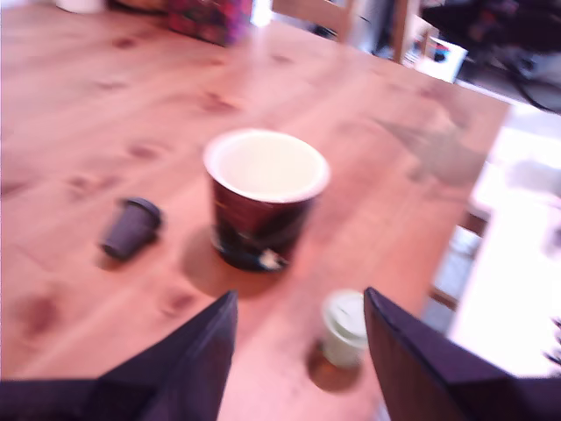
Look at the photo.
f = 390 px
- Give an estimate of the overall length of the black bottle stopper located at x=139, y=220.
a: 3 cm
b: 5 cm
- b: 5 cm
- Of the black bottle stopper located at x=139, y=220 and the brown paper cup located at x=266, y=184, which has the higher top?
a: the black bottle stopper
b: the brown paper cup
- b: the brown paper cup
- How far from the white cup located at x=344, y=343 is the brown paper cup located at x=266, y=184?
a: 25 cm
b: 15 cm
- b: 15 cm
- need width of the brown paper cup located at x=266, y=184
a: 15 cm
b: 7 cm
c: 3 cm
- b: 7 cm
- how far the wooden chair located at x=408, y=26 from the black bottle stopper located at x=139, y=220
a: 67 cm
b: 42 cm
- a: 67 cm
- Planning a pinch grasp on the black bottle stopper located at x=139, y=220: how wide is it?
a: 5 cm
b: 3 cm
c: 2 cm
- b: 3 cm
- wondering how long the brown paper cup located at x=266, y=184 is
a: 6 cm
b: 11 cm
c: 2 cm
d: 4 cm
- b: 11 cm
